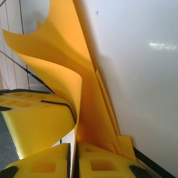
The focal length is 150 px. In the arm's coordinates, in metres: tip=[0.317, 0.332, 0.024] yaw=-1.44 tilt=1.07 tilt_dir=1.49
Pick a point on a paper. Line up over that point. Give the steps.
Paper: pixel (91, 96)
Where the gripper would land: (90, 143)
Error right in the image ≈ 0.006 m
Error up in the image ≈ 0.035 m
Image right, in the arm's axes = (cos(yaw), sin(yaw)) = (cos(-1.44), sin(-1.44)) = (0.130, -0.991)
Image up, in the arm's axes = (-sin(yaw), cos(yaw)) = (0.991, 0.130)
Move = error right * image right + error up * image up = 0.006 * (0.130, -0.991) + 0.035 * (0.991, 0.130) = (0.035, -0.001) m
New position = tip + move = (0.317, 0.332) + (0.035, -0.001) = (0.352, 0.331) m
Length of the move = sqrt(0.035^2 + (-0.001)^2) = 0.035 m
Lined up before the move (within 0.02 m)? 0.035 >= 0.02, so no
